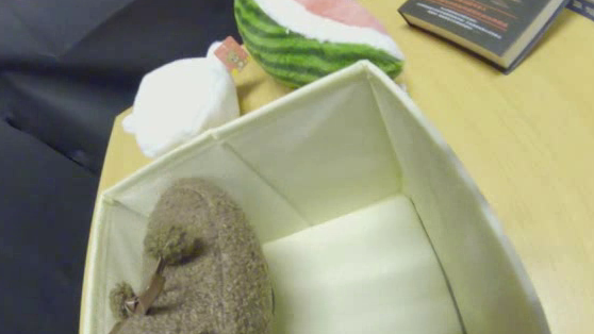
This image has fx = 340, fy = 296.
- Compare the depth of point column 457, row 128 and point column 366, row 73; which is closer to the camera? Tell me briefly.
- I'd say point column 366, row 73.
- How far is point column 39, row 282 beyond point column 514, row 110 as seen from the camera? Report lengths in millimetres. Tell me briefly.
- Depth difference is 303 mm.
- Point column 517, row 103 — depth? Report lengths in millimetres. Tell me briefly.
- Estimated at 307 mm.
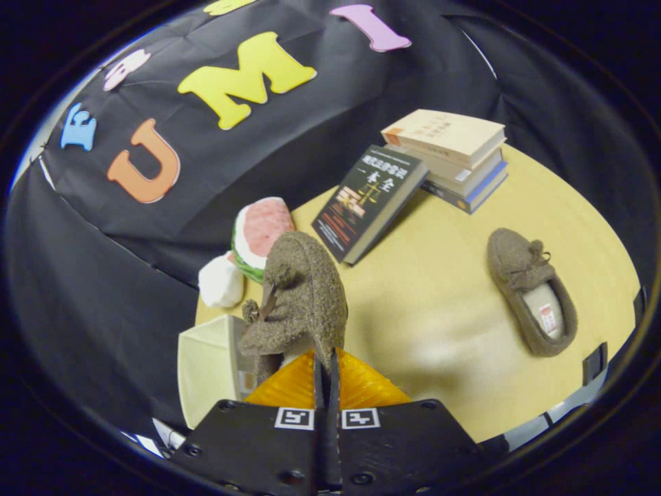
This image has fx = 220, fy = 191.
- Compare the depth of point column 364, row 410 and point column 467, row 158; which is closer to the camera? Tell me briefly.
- I'd say point column 364, row 410.
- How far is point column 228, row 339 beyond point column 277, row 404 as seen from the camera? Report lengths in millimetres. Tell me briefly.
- Depth difference is 206 mm.
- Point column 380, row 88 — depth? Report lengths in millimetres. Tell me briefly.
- Estimated at 510 mm.
